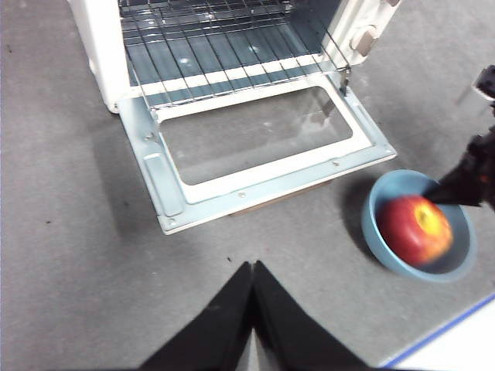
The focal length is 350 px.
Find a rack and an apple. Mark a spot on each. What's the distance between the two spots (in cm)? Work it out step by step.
Rack: at (193, 50), depth ≈ 47.3 cm
Apple: at (414, 228), depth ≈ 35.9 cm
Difference in the image plane ≈ 33.2 cm
Depth difference = 47.3 - 35.9 = 11.4 cm
Total distance = √(difference in the image plane² + depth difference²) = √(33.2² + 11.4²) = 35.1 cm
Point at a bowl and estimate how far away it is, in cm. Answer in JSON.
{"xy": [397, 183], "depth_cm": 41.7}
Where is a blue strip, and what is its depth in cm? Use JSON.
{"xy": [476, 307], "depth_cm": 40.3}
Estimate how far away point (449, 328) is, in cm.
38.4
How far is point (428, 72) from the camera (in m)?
0.588
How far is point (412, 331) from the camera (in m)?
0.374
